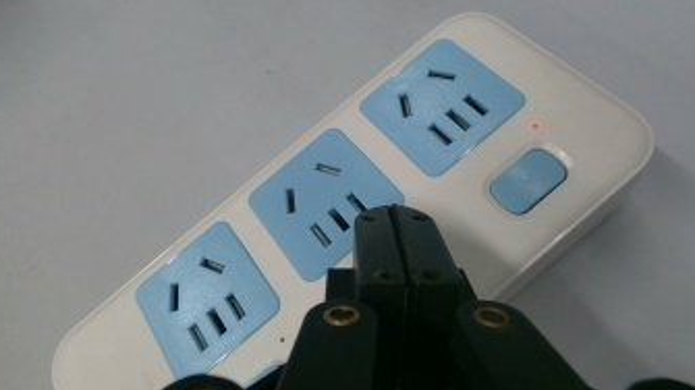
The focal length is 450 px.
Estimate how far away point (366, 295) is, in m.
0.074
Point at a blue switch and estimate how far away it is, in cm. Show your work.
Pixel: (527, 179)
Edge pixels: (500, 205), (555, 158)
Apparent size = √((555 − 500)² + (205 − 158)²) = 72 px
True size ≈ 1.8 cm
Distance = focal length × true size / apparent size = 450 × 1.8 / 72 = 11.2 cm
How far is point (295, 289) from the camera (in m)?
0.116
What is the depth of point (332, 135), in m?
0.131
